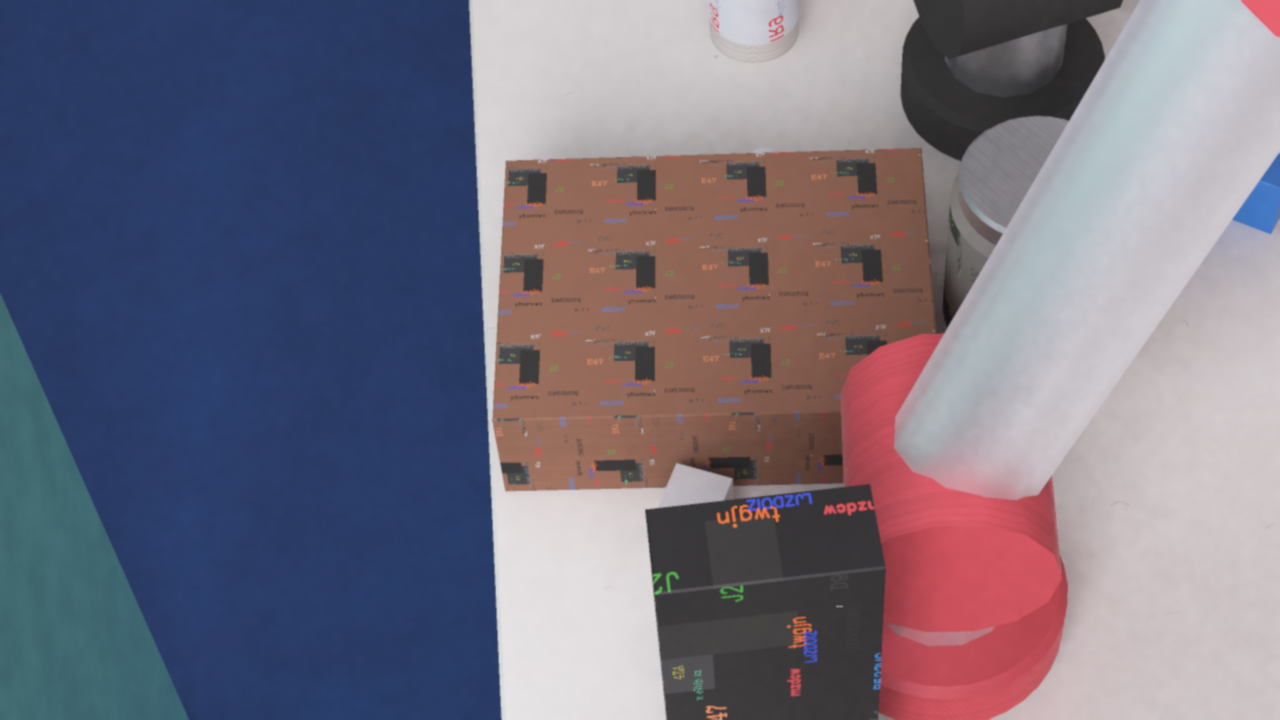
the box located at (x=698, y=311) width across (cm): 20.7
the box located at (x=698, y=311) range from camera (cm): 116.5
